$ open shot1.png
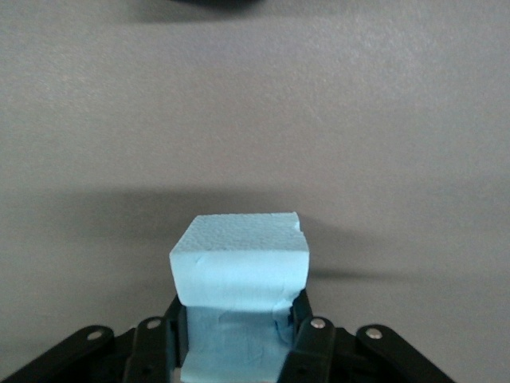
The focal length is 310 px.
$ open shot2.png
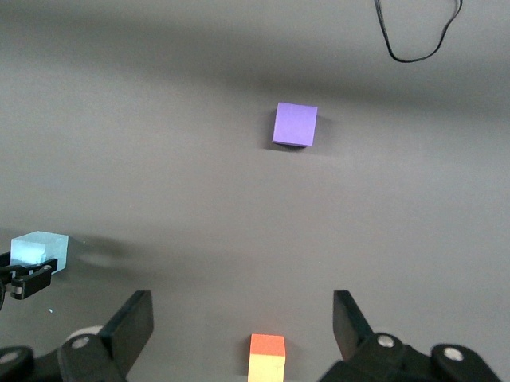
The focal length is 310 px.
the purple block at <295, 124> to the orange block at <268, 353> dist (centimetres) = 38
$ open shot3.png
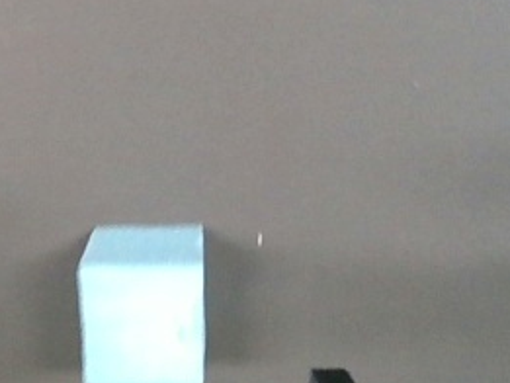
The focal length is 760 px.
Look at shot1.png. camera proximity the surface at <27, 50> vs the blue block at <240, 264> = blue block at <240, 264>
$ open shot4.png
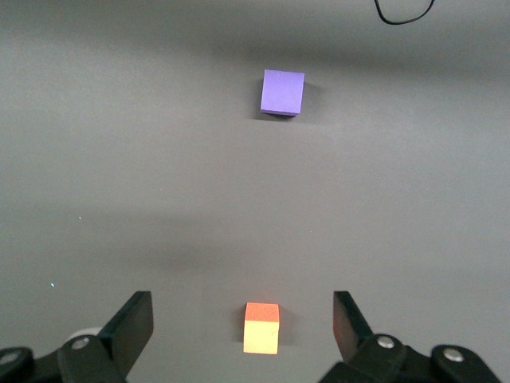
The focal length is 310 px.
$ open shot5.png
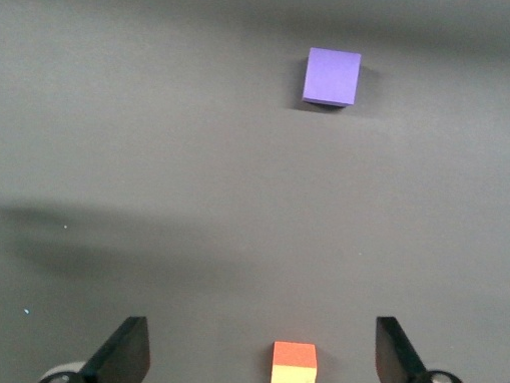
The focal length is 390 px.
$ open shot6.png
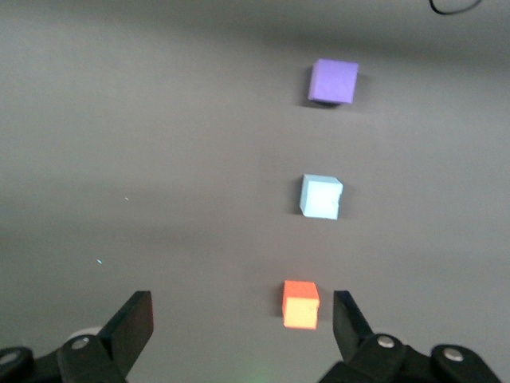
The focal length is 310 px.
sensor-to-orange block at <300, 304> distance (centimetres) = 57
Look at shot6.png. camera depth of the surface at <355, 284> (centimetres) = 62
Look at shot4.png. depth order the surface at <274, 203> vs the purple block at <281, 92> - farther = surface at <274, 203>
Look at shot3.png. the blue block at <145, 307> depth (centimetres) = 34
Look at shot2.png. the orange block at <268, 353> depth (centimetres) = 52
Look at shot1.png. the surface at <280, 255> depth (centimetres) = 13
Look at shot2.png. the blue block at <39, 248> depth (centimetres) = 50
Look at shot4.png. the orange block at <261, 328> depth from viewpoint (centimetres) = 53
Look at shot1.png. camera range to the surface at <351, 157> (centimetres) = 18
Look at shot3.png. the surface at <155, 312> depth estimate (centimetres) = 34
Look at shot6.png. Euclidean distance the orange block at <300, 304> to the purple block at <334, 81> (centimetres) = 39
